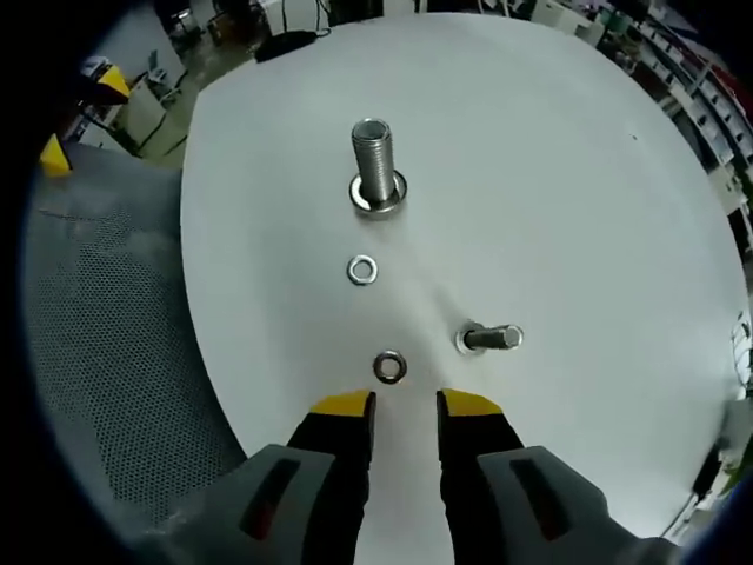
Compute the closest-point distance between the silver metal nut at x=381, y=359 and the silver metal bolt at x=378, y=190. 7.8 cm
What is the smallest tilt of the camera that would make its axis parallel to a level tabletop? 75°
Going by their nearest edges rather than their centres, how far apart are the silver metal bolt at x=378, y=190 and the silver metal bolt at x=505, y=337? 8.1 cm
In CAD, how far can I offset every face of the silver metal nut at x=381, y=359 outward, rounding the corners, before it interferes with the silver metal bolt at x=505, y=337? 3.5 cm
